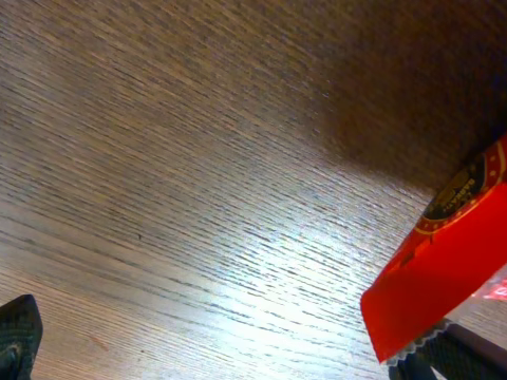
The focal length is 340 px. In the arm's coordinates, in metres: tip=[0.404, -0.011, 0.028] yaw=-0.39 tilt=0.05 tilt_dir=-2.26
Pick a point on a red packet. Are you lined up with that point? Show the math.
Red packet: pixel (471, 252)
Where the gripper would land: (210, 232)
Error right in the picture ≈ 0.056 m
Error up in the picture ≈ 0.030 m (as if seen from straight overhead; perspective puts the point's pixel below the landing spot)
Picture right, in the arm's axes = (cos(yaw), sin(yaw)) = (cos(-0.39), sin(-0.39)) = (0.925, -0.380)
Picture up, in the arm's axes = (-sin(yaw), cos(yaw)) = (0.380, 0.925)
Move = error right * picture right + error up * picture up = 0.056 * (0.925, -0.380) + 0.030 * (0.380, 0.925) = (0.063, 0.006) m
New position = tip + move = (0.404, -0.011) + (0.063, 0.006) = (0.467, -0.005) m
Distance to move = sqrt(0.063^2 + 0.006^2) = 0.063 m
Lined up (within 0.02 m)? 0.063 >= 0.02, so no
